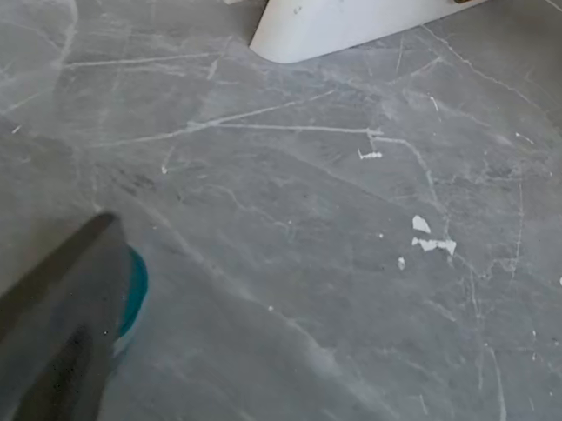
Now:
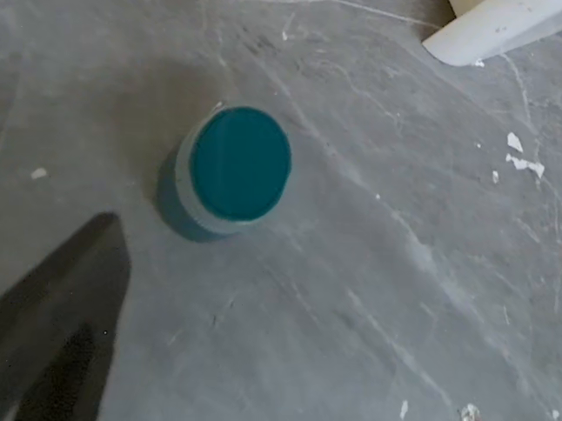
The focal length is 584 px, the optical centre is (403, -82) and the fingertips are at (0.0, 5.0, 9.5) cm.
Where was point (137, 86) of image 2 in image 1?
[5, 249]
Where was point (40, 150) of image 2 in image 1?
out of view
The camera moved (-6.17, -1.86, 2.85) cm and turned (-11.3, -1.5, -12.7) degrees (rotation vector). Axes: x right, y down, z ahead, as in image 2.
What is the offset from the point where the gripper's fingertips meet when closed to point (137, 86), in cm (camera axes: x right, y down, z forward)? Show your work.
Same point in image 1: (5, 249)
Lens distortion: small
Without the rotation = (5, 249) rotated by (11.3, 1.5, 12.7) degrees = (9, 25)
Shift in x = 9 - 137 = -128 px
Pixels from centre = 9 - 403 = -394 px
Depth = (focal length * move right - pixels from centre * move ahead) / shift = (584 * (-6.17) - (-394) * 2.85) / (-128) = (-3603.28 - (-1122.9)) / (-128) = -2480.38 / (-128) = 19.4 cm
Right of the camera ≈ -8.9 cm
Down from the camera ≈ 5.2 cm
From the fingertips = (right, down, depth) - fingertips = (-8.9, 5.2, 19.4) - (0.0, 5.0, 9.5) = (-8.9, 0.2, 9.9) cm
Between the fingers? no
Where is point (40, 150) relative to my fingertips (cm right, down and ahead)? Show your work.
Same point in image 1: out of view, so can't triangulate
Estimated depth ≈ 17.5 cm
Right of the camera ≈ -10.9 cm
Down from the camera ≈ 6.5 cm
From the fingertips = (right, down, depth) - fingertips = (-10.9, 6.5, 17.5) - (0.0, 5.0, 9.5) = (-10.9, 1.5, 8.0) cm
Between the fingers? no
